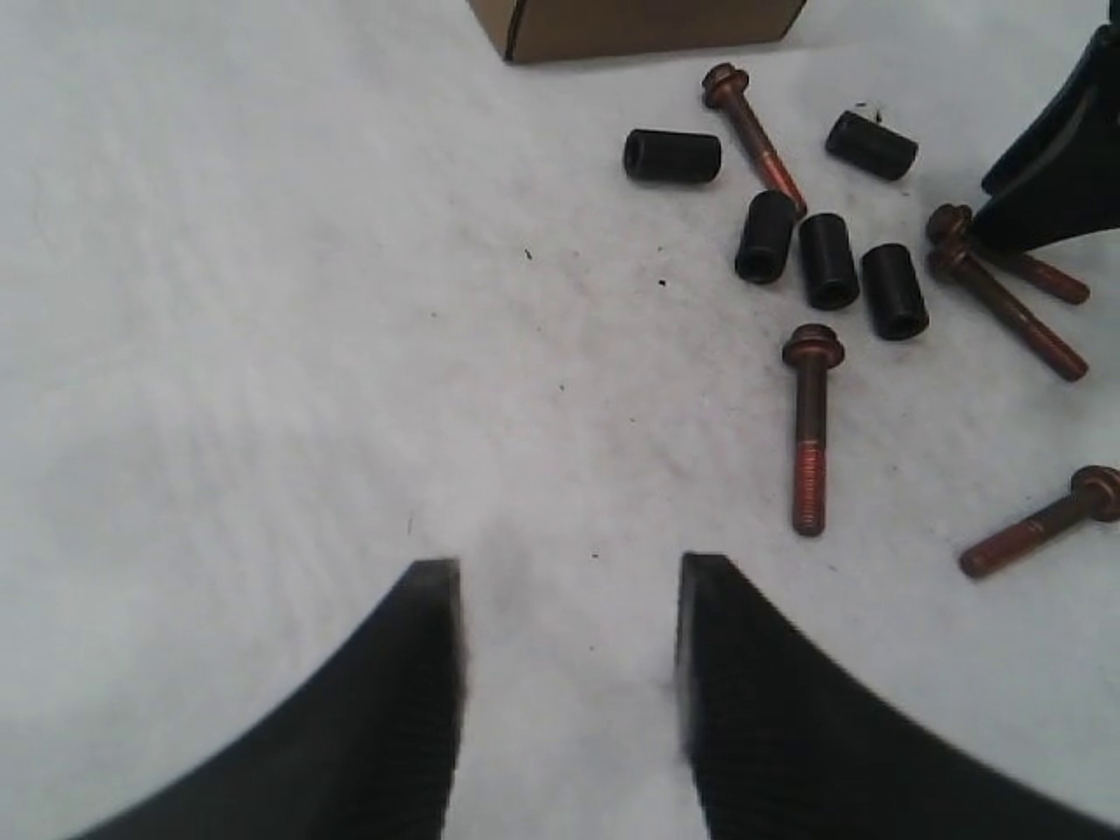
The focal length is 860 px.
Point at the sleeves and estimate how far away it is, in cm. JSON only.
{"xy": [826, 259], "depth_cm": 31.5}
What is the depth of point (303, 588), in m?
0.21
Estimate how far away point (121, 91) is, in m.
0.28
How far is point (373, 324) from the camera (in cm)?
25.7
